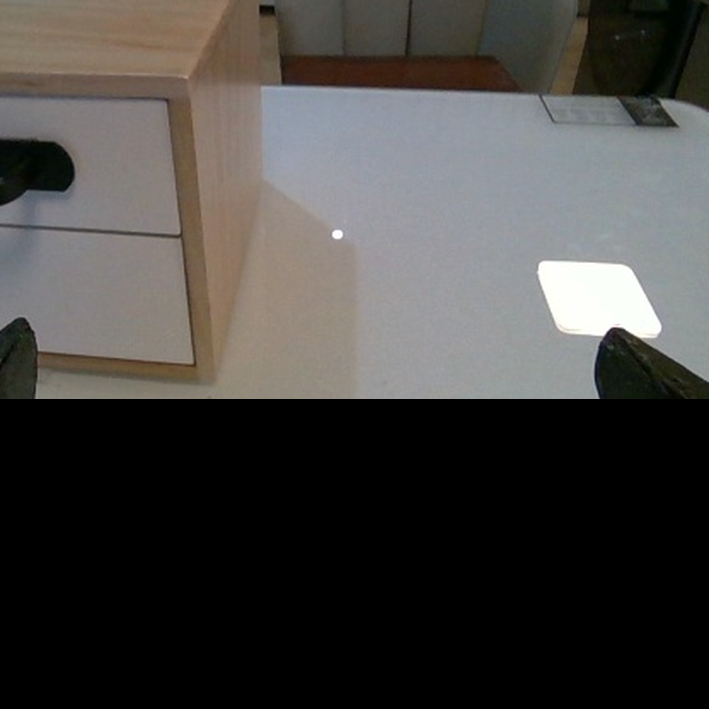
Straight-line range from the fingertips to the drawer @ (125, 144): 10.1 inches.
